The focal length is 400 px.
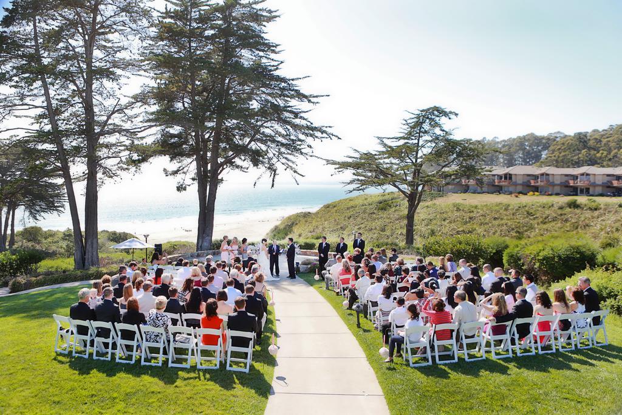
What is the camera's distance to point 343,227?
181 ft

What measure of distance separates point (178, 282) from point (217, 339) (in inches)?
219

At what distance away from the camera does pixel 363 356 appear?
27.8ft

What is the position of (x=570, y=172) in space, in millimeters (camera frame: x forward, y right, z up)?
(64375, 41745, 5579)

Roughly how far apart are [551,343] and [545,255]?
28.7 feet

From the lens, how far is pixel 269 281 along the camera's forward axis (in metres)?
17.8

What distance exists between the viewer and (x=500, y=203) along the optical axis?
52094 mm

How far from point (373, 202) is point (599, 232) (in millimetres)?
37816

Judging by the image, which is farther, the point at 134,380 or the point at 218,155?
the point at 218,155

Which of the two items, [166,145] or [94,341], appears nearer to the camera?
[94,341]

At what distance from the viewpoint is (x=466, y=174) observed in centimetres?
3036

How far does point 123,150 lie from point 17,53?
6720 mm

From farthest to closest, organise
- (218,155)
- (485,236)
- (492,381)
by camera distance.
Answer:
1. (485,236)
2. (218,155)
3. (492,381)

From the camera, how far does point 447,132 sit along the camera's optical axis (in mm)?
31109

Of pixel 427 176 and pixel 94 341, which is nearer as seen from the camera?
pixel 94 341

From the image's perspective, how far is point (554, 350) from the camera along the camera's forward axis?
27.7ft

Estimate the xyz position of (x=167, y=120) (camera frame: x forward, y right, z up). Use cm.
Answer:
(2202, -792, 482)

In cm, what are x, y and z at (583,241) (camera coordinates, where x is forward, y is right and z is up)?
(1603, 1093, -136)

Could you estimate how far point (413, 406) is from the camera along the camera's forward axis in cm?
635

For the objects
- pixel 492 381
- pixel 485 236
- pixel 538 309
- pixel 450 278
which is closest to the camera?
pixel 492 381

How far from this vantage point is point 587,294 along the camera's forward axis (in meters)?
9.12

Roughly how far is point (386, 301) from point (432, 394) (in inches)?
111

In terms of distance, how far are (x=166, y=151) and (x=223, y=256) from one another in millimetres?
11686
